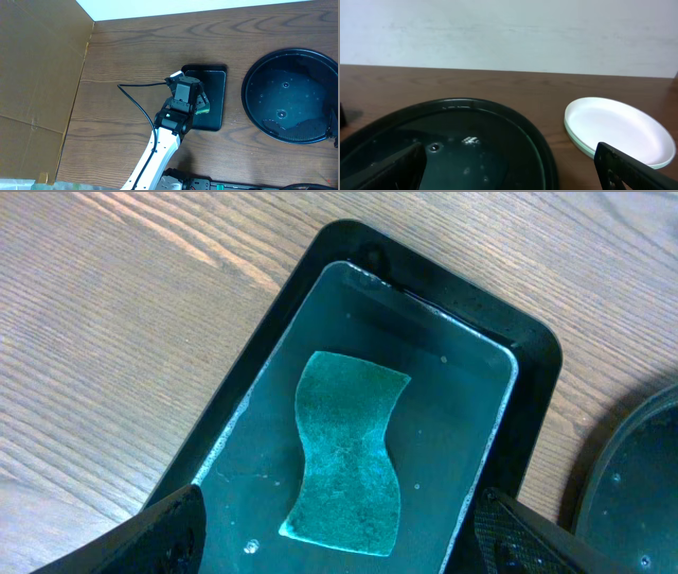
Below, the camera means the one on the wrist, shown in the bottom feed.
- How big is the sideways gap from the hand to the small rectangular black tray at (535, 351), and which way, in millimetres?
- Right: 141 millimetres
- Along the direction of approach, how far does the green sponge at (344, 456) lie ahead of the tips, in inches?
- 3.7 inches
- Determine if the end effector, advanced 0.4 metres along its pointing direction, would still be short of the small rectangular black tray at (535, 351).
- No
